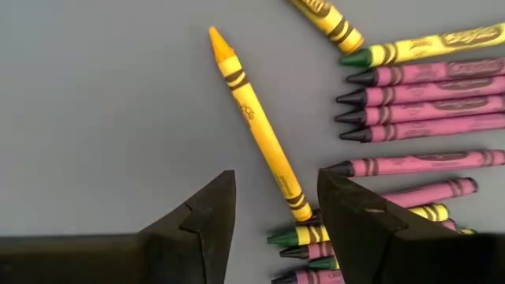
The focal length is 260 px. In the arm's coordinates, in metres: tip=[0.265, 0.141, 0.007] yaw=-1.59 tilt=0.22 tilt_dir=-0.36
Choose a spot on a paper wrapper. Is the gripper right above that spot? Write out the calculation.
Paper wrapper: at (257, 130)
Going straight down, the gripper lands at: (275, 181)
Error right in the picture ≈ -0.008 m
Error up in the picture ≈ 0.023 m
Picture right, in the arm's axes = (cos(yaw), sin(yaw)) = (cos(-1.59), sin(-1.59)) = (-0.019, -1.000)
Picture up, in the arm's axes = (-sin(yaw), cos(yaw)) = (1.000, -0.019)
Move = error right × picture right + error up × picture up = -0.008 × (-0.019, -1.000) + 0.023 × (1.000, -0.019) = (0.023, 0.008) m
Goal = tip + move = (0.265, 0.141) + (0.023, 0.008) = (0.288, 0.149) m
Length of the move = √(0.023² + 0.008²) = 0.024 m
Lined up (within 0.02 m)? 0.024 ≥ 0.02, so no
